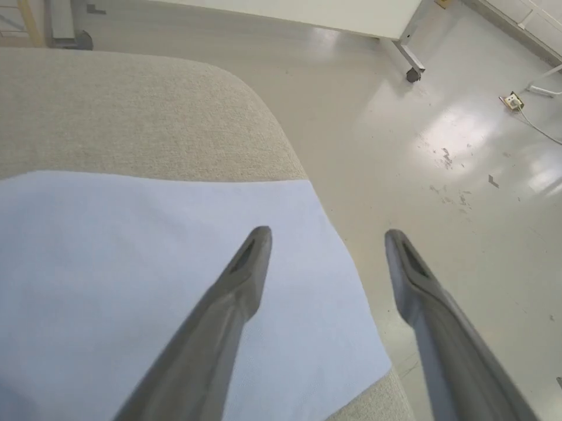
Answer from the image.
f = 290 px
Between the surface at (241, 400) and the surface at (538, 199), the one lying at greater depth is the surface at (538, 199).
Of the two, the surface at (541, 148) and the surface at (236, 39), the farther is the surface at (541, 148).
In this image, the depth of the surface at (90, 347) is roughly 14 centimeters.
